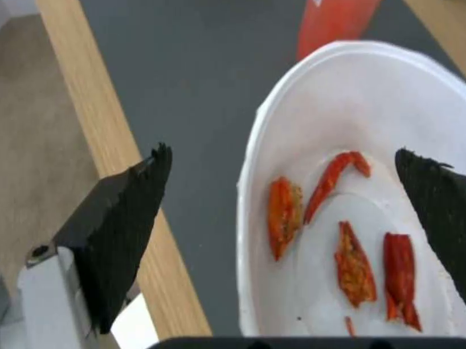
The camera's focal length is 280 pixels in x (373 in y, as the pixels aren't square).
The z-distance from the camera to the red scraps is 260 millimetres.
The width of the red scraps is 27 millimetres.
